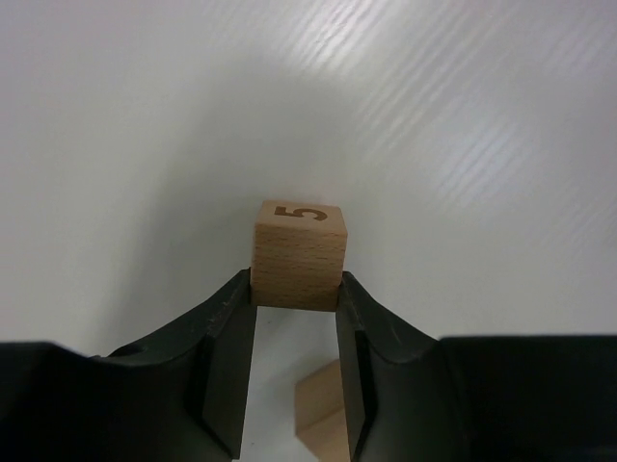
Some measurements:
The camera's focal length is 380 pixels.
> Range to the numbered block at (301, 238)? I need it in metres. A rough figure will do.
0.12
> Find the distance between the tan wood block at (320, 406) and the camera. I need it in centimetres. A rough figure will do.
16
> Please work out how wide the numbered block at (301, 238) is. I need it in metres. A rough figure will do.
0.03
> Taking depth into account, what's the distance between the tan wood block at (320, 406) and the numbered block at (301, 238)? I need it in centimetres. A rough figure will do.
8
